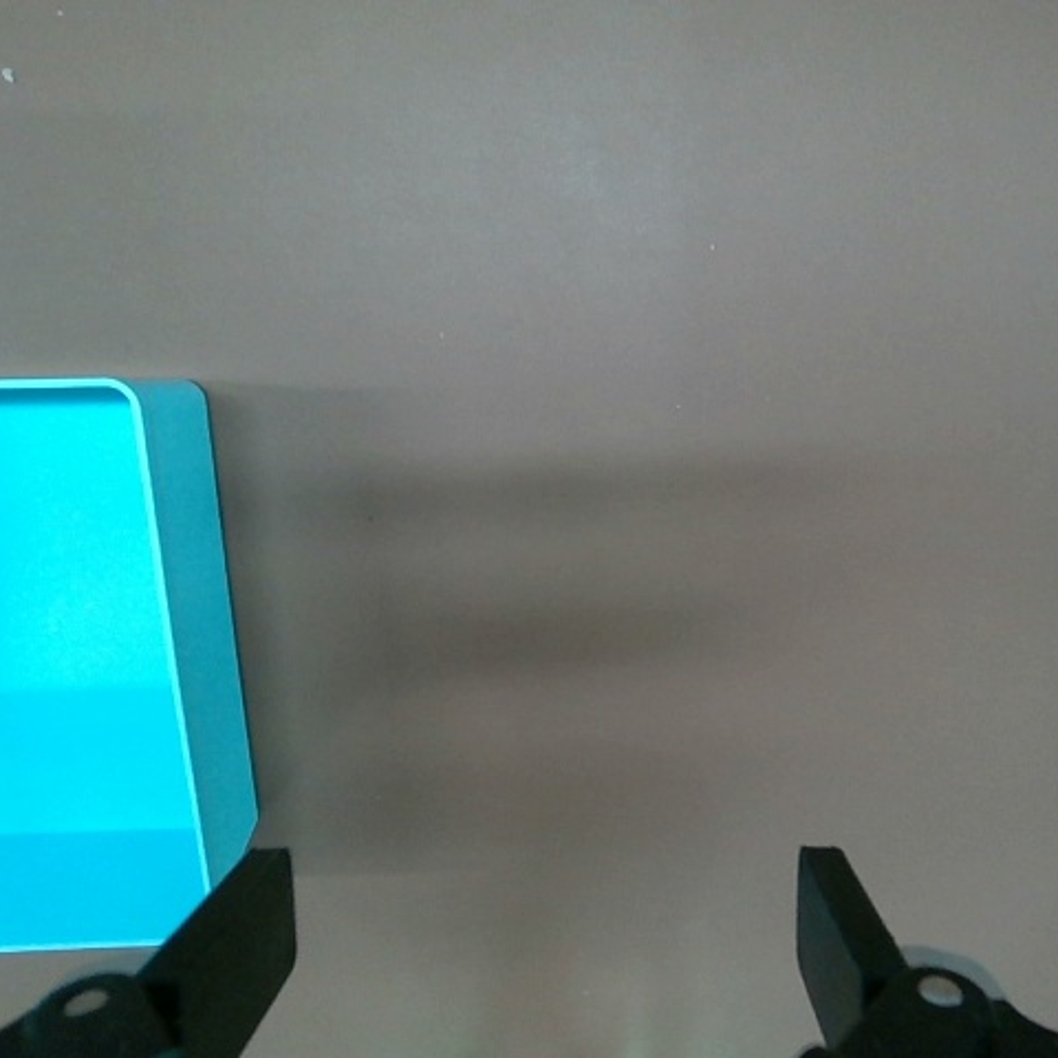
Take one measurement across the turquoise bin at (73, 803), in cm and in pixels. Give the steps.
Physical size ≈ 32.7 cm
Edges: (73, 380), (73, 946)
Size in the image = 946 − 380 = 566 px
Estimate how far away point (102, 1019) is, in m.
0.10
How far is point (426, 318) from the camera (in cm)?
49.1
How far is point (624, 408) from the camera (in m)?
0.51
